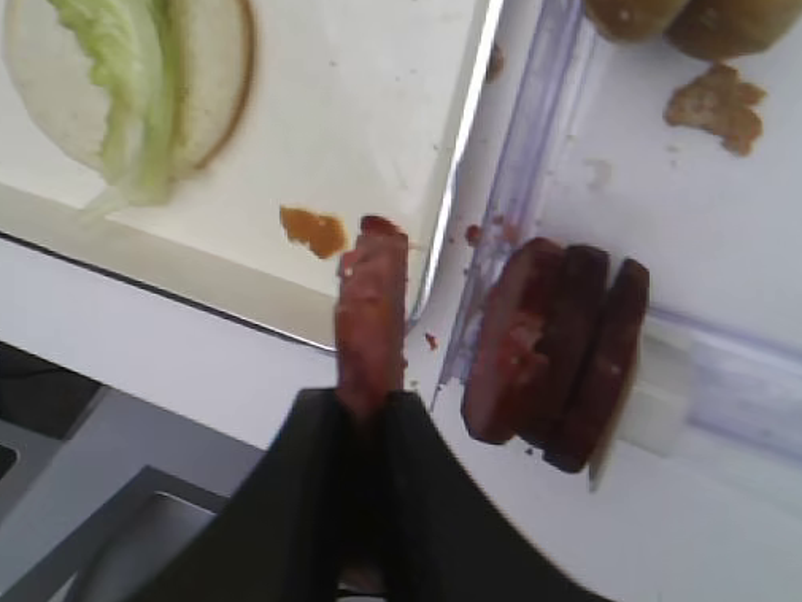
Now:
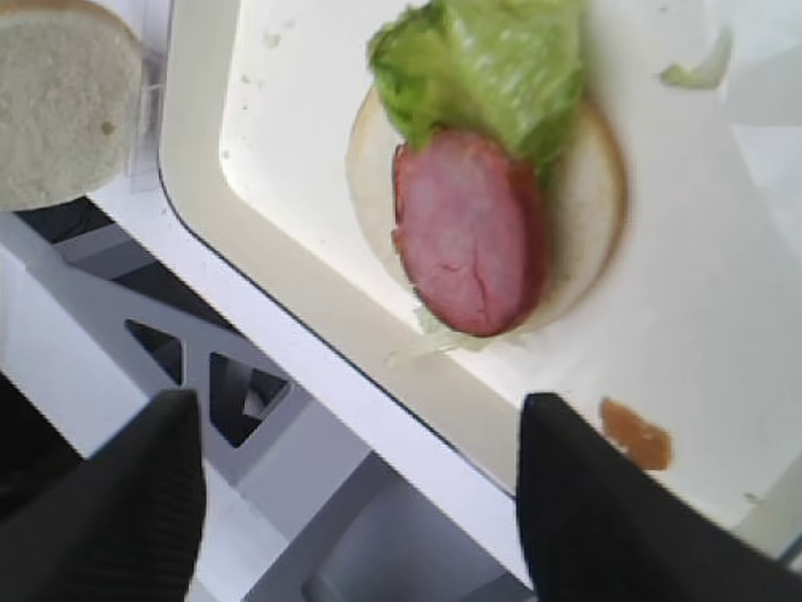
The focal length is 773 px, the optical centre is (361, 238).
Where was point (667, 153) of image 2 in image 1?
out of view
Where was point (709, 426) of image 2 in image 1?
[361, 191]
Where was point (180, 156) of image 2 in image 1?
out of view
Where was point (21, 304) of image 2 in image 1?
out of view
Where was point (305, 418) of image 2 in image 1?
[40, 484]
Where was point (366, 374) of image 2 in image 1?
[60, 256]
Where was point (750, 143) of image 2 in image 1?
out of view
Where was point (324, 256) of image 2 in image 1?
[4, 179]
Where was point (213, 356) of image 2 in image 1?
out of view
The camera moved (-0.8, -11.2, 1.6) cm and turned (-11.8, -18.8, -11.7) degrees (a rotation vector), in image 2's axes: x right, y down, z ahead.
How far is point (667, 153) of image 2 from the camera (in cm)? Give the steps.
In image 1: out of view, so can't triangulate
Estimated depth ≈ 20.4 cm
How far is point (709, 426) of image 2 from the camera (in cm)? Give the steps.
In image 1: (361, 191)
Lens distortion: small
Without the rotation = (361, 191) rotated by (11.8, 18.8, 11.7) degrees = (656, 48)
Shift in y = 48 − 426 = -378 px
Pixels from centre = 48 − 238 = -190 px
Depth = (focal length × move down − pixels from centre × move ahead) ÷ shift = (773 × (-11.2) − (-190) × 1.6) ÷ (-378) = (-8657.6 − (-304)) ÷ (-378) = -8353.6 ÷ (-378) = 22.1 cm
